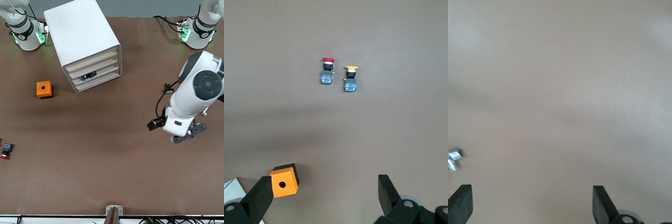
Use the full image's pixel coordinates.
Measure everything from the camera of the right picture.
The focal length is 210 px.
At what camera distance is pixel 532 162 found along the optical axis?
43.9cm

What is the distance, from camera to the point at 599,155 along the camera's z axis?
455 mm

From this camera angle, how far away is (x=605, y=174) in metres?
0.465

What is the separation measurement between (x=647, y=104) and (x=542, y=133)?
232mm

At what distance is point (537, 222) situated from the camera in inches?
18.38

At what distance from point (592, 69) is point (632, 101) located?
0.357ft

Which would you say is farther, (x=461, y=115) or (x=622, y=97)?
(x=622, y=97)

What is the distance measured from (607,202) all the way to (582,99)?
317 mm

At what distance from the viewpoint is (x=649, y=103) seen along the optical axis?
447 mm

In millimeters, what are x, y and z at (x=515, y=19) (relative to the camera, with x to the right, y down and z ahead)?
(-83, -174, 385)

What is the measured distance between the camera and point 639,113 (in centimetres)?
44.8

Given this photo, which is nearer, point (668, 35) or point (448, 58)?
point (448, 58)

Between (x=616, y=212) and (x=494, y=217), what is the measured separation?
425 millimetres

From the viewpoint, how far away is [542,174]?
0.447 m

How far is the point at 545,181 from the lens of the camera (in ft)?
1.478

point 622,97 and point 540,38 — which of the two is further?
point 622,97

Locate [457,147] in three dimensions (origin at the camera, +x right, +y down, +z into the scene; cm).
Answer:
(-21.6, 7.4, 41.3)

